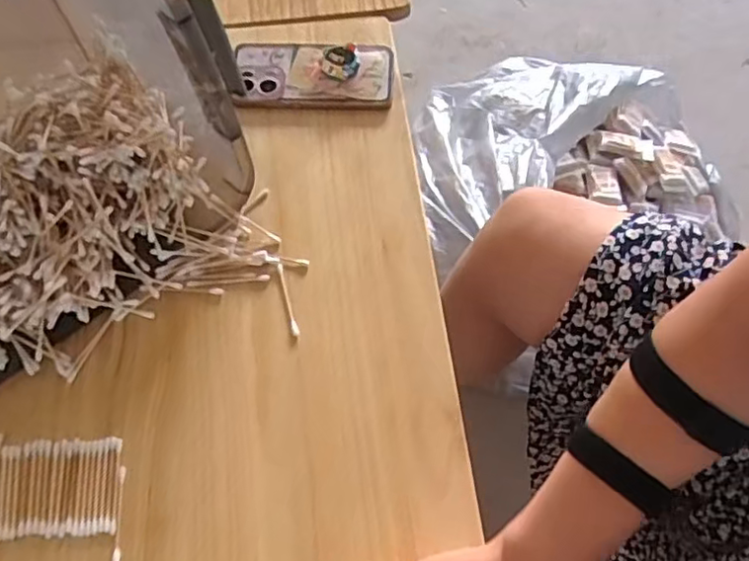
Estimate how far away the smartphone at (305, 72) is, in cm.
64.0
